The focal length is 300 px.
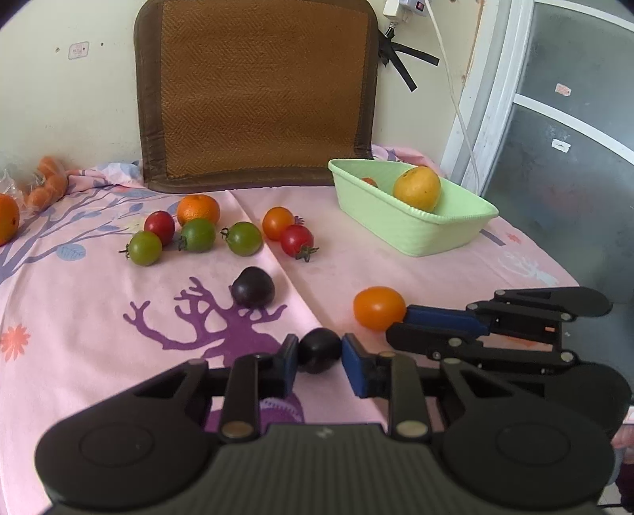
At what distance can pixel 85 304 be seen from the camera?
161 millimetres

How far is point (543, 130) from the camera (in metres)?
0.423

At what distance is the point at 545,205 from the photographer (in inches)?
18.35

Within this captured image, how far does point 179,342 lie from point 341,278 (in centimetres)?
13.5

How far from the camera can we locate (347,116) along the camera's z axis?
0.463m

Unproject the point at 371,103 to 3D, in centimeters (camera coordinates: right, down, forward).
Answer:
(8.4, -30.3, 46.7)

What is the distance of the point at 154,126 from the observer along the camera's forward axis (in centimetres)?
34.3

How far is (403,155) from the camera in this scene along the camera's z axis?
0.562 metres

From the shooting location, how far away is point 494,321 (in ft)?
0.539

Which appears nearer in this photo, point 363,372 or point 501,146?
point 363,372

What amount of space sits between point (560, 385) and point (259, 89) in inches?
18.72

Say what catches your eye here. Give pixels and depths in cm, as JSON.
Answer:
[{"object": "dark purple plum", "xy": [319, 350], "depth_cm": 14.5}]

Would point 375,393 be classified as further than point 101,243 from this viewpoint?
No

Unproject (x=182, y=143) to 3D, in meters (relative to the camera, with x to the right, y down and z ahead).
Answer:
(-0.215, -0.194, 0.378)

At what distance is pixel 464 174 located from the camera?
24.37 inches

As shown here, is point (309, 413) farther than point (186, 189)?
No

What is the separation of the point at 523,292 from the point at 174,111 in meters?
0.466

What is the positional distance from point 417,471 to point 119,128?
497 mm
